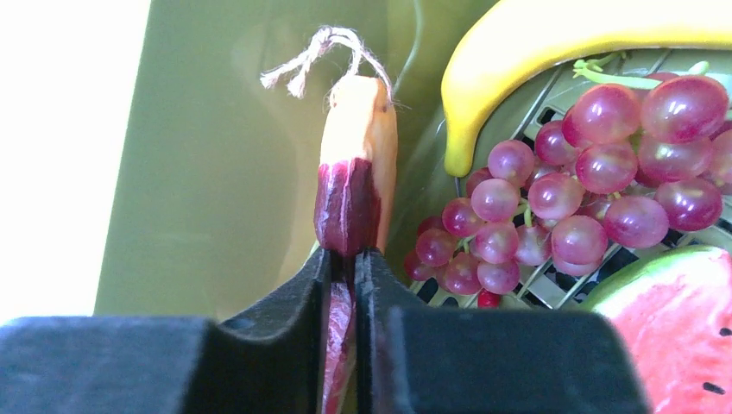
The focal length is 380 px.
The z-distance from the camera to the watermelon slice located at <674, 310> is 0.12 meters.
In the comparison between the sausage located at <354, 172> and the spot at pixel <575, 290>, the closer to the camera is the sausage located at <354, 172>.
The 3D distance between the watermelon slice located at <674, 310> and the sausage located at <354, 172> comes to 0.11 meters.
The difference in camera distance, the spot at pixel <242, 296> minus the spot at pixel <691, 339>, is 0.09 meters.
Of the spot at pixel <642, 26> and the spot at pixel <192, 309>, the one nearer the lens is the spot at pixel <642, 26>.
